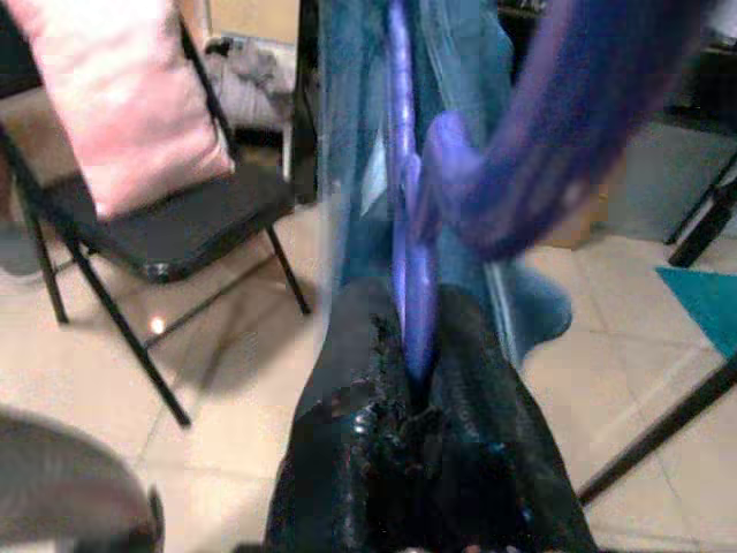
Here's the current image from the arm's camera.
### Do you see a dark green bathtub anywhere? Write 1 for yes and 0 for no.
0

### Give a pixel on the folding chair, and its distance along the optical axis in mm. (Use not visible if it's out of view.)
(173,219), 829 millimetres

